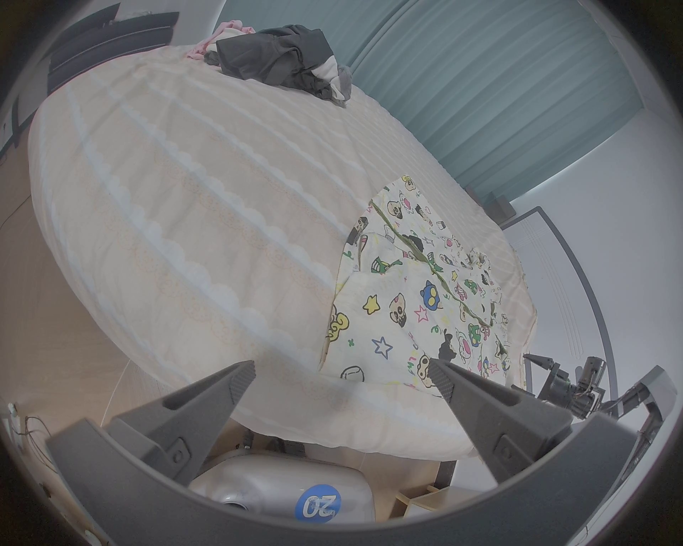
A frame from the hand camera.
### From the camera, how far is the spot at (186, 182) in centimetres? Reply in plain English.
The camera is 13.7 cm from the spot at (186, 182).

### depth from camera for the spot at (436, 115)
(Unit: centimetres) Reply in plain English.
Roughly 102.6 cm.

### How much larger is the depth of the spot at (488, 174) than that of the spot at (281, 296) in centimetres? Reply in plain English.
Just about 106.7 cm.

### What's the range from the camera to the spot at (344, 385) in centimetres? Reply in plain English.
Roughly 15.5 cm from the viewpoint.

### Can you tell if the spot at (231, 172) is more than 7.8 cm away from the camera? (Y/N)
Y

